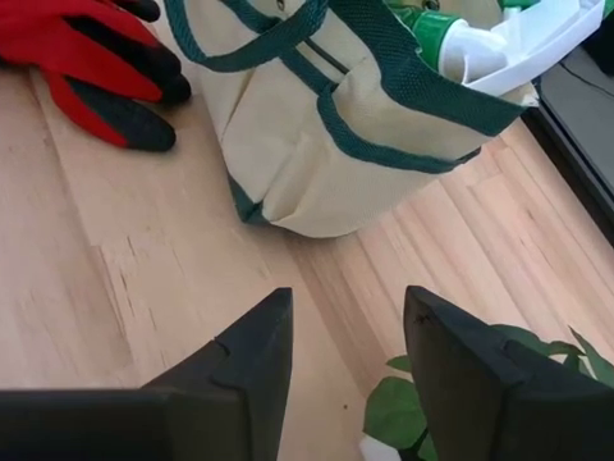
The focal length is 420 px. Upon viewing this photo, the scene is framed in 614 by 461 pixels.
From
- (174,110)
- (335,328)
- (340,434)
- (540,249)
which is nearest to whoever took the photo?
(340,434)

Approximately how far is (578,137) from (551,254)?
1767 mm

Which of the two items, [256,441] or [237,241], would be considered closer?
[256,441]

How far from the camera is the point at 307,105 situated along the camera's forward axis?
0.677ft

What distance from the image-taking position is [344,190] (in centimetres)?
21.8

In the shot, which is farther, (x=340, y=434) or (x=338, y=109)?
(x=340, y=434)

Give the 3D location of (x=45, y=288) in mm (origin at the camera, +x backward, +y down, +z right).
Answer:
(-228, 32, -144)

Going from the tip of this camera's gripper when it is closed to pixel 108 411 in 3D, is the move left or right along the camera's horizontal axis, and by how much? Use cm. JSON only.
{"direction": "left", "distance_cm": 2.9}

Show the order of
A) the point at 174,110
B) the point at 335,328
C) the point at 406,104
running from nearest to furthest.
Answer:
the point at 406,104 → the point at 335,328 → the point at 174,110

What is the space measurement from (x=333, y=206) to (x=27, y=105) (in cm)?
21.0

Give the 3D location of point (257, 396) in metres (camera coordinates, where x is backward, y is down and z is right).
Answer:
(-0.065, 0.026, -0.008)

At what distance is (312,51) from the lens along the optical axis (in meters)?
0.190

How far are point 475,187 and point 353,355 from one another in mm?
181

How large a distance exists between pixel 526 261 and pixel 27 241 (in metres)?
0.347

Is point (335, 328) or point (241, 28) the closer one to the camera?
point (241, 28)

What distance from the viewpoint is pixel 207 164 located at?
28.6cm

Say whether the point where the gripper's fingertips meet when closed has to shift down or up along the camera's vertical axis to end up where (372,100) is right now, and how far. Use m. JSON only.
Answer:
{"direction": "up", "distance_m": 0.075}

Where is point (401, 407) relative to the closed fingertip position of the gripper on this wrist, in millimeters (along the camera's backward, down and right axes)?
(-47, 48, 24)

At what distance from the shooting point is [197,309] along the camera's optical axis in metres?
0.246

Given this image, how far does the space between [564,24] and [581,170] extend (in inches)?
9.22

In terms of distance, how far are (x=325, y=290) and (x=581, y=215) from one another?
10.15 inches

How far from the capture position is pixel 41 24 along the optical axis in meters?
0.239

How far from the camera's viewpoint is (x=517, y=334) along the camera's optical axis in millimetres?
173

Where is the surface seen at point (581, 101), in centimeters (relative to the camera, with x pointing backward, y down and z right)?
(-186.1, -58.4, 124.7)

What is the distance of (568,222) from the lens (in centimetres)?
36.0

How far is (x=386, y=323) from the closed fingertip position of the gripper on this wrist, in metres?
0.175

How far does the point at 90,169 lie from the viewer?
0.861 feet
